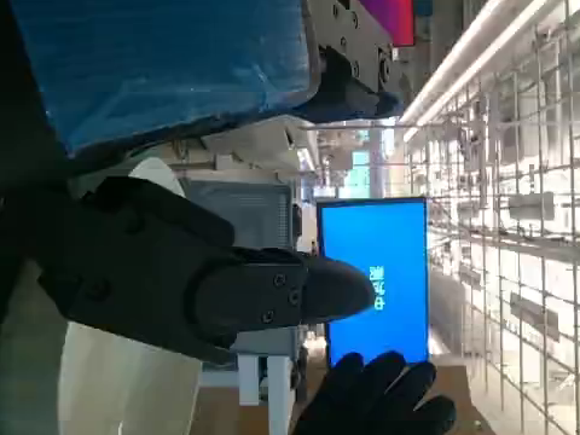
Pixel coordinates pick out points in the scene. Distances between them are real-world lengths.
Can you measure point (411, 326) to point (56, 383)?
4.8 ft
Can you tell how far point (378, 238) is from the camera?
5.0 ft
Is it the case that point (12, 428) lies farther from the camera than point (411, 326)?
No
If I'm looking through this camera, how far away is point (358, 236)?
5.0 ft
